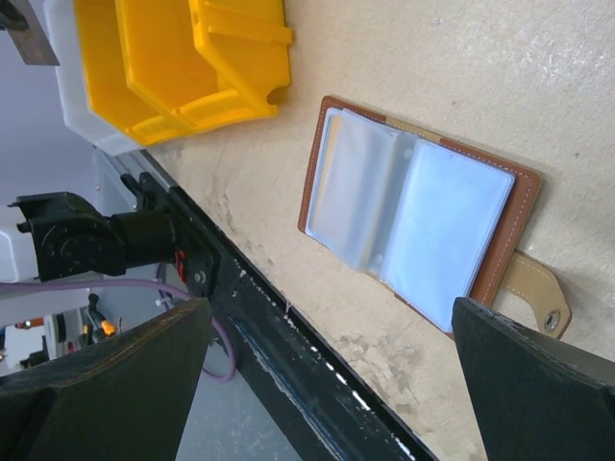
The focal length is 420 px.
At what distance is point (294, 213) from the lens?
1.114ft

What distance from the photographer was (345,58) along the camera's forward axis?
0.893 feet

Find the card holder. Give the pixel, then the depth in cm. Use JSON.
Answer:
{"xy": [413, 212], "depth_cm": 23.9}

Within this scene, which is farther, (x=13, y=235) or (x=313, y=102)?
(x=13, y=235)

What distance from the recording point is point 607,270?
17.5 cm

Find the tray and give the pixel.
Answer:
(199,58)

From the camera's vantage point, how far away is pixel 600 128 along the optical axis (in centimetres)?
17.0

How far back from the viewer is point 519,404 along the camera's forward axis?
9.0cm

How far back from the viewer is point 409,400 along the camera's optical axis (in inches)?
10.91

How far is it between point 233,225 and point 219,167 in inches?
2.31

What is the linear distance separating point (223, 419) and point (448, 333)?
1.179ft

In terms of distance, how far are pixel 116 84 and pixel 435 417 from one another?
429mm

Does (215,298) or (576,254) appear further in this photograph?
(215,298)

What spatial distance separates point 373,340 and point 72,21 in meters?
0.515

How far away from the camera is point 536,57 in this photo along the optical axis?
18.4 centimetres

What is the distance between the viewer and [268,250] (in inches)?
14.84

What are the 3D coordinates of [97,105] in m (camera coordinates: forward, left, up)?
(0.436, 0.212, 0.127)

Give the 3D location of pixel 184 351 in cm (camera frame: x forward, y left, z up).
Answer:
(12.2, 3.6, -3.5)

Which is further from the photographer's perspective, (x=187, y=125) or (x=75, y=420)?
(x=187, y=125)
